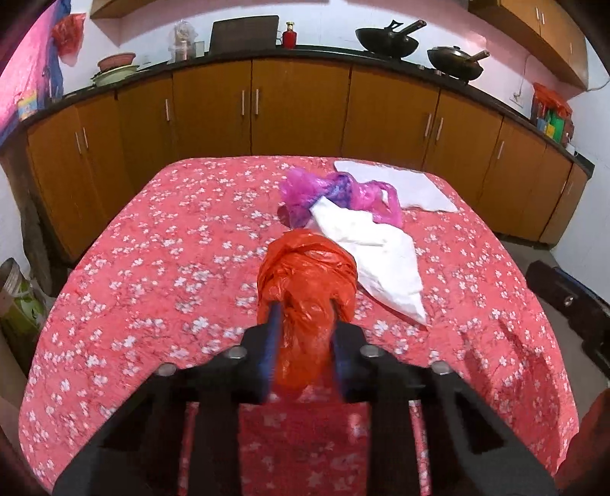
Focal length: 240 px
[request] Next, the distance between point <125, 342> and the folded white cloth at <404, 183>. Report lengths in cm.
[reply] 39.8
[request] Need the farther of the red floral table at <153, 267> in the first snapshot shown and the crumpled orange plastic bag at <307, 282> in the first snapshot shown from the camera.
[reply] red floral table
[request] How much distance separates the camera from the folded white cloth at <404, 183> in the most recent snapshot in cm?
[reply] 33.7
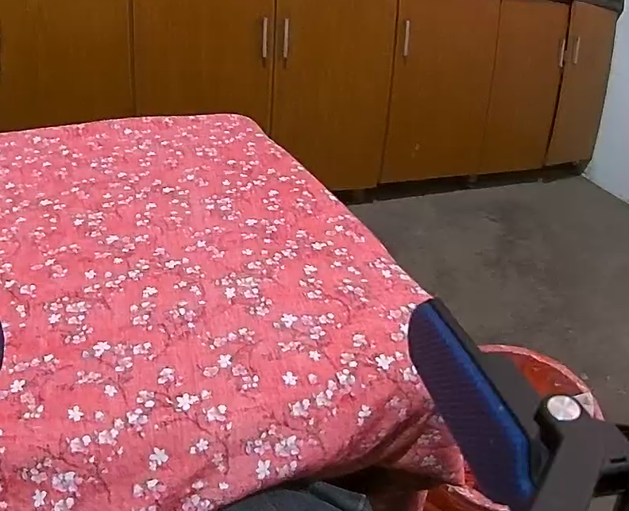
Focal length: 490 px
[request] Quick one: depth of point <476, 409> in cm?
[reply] 9.2
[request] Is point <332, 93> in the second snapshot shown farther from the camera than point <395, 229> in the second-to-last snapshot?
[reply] yes
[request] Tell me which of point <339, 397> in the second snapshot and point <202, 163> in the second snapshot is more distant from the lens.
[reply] point <202, 163> in the second snapshot
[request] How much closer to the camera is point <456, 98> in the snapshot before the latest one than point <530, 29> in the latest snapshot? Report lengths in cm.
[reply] 80.1
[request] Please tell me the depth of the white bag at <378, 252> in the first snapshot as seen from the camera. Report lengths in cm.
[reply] 19.1
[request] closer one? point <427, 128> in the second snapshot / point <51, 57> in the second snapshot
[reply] point <51, 57> in the second snapshot
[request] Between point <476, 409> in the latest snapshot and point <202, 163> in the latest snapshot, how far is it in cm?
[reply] 52.0
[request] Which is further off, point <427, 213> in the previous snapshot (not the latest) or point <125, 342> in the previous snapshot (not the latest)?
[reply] point <427, 213> in the previous snapshot (not the latest)
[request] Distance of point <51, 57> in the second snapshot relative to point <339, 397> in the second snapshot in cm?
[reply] 111.9
